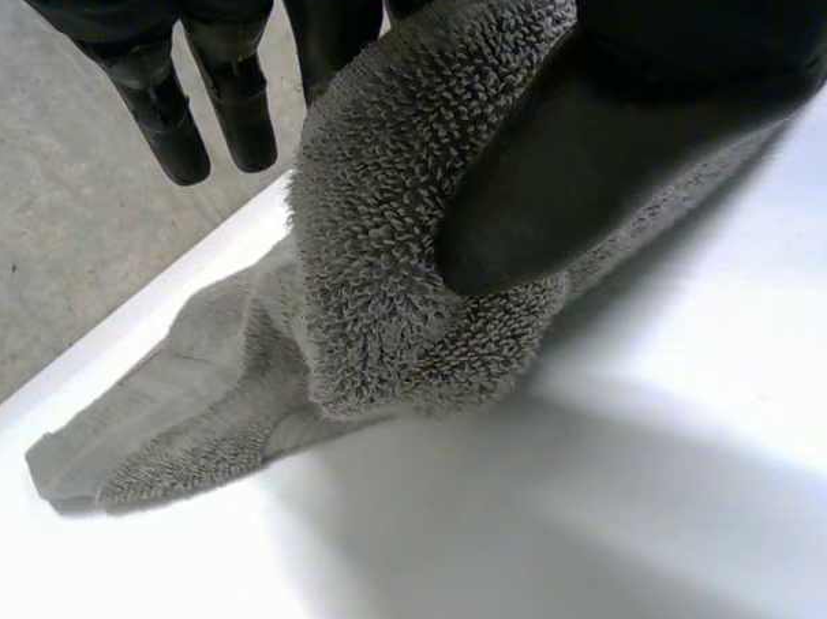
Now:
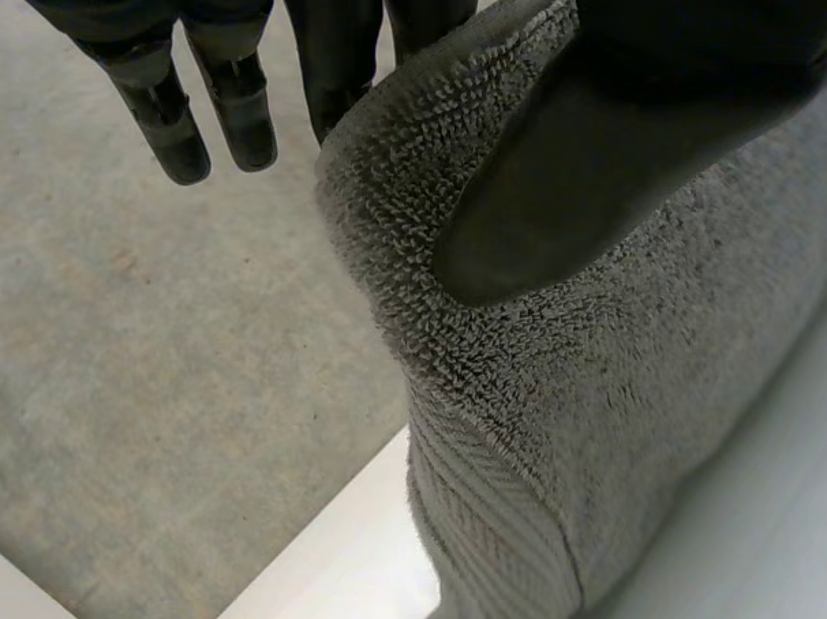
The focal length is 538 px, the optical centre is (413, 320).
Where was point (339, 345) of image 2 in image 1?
[48, 181]
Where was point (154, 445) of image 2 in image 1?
out of view
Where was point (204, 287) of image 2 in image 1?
out of view
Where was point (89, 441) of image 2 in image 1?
out of view
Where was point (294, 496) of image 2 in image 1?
out of view
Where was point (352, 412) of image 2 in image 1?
[70, 267]
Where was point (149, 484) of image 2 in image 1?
out of view
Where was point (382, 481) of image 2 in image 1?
[97, 344]
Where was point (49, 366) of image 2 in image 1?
out of view
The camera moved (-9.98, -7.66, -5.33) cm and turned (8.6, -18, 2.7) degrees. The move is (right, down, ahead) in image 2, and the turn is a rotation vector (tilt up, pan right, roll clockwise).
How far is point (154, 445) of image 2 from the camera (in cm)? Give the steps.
In image 1: out of view, so can't triangulate
Depth ~ 66.7 cm
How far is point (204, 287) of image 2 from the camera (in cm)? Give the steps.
In image 1: out of view, so can't triangulate
Depth ~ 69.1 cm
